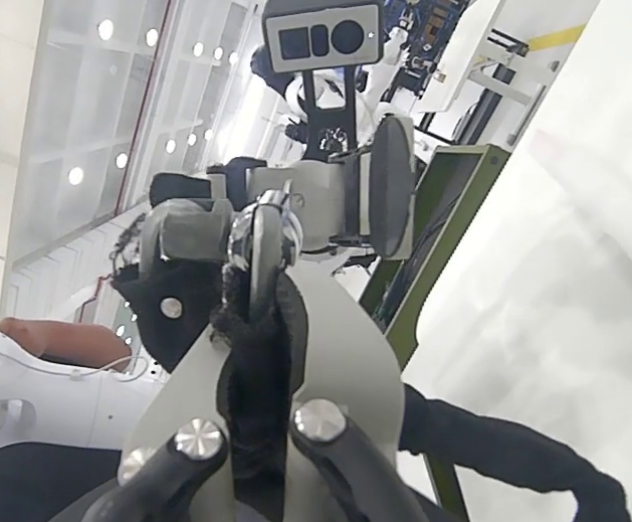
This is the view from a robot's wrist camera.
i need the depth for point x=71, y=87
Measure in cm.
498.5 cm

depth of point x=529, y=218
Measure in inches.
19.2 in

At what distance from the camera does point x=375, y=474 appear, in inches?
3.0 in

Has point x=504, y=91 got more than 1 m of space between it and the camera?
Yes

